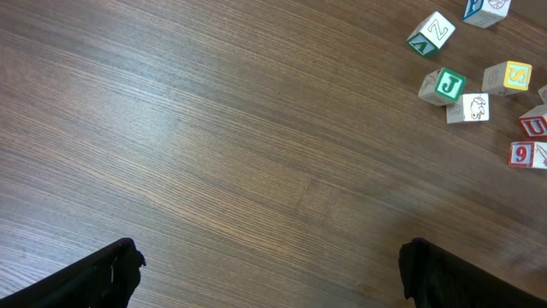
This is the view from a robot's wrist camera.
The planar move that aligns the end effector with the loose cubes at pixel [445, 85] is 19.0 centimetres to the right and 0.6 centimetres up.
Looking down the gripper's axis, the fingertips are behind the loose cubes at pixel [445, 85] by 23.8 centimetres.
